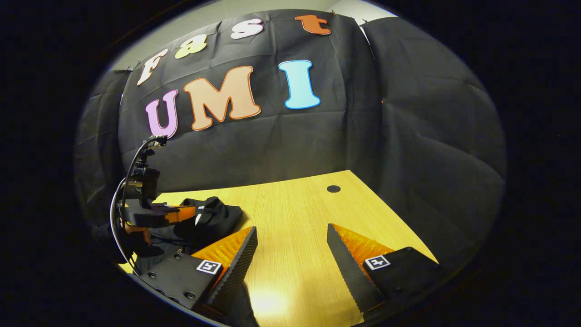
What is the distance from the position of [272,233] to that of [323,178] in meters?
0.417

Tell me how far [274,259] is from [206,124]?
2.290 ft

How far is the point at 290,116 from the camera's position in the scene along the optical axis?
0.646 metres

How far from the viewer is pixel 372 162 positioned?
825mm

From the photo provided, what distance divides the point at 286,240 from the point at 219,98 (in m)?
0.716

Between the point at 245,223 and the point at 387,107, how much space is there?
1.013 meters

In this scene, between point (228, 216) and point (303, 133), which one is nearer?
point (228, 216)

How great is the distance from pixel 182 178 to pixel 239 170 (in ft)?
1.206

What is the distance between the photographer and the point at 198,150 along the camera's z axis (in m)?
0.658

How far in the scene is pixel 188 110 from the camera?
0.556 m

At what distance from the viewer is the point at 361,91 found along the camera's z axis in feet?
2.034

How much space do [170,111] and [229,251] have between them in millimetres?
872

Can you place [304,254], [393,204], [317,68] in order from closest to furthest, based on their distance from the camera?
[304,254], [317,68], [393,204]

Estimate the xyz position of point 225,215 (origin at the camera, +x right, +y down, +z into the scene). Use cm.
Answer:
(-21.7, 15.0, 47.9)

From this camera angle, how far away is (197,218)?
0.466 m

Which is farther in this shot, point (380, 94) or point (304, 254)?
point (380, 94)

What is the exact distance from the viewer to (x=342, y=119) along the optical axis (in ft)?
2.213

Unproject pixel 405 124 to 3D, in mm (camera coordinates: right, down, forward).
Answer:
(666, -343, 604)

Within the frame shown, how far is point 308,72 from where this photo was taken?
1.826 feet

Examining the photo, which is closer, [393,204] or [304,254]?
[304,254]

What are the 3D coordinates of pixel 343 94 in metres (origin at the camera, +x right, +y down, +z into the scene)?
(0.285, -0.477, 0.616)

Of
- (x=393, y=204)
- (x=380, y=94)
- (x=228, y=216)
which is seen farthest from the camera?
(x=393, y=204)

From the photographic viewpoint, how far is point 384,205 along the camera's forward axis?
0.436 meters
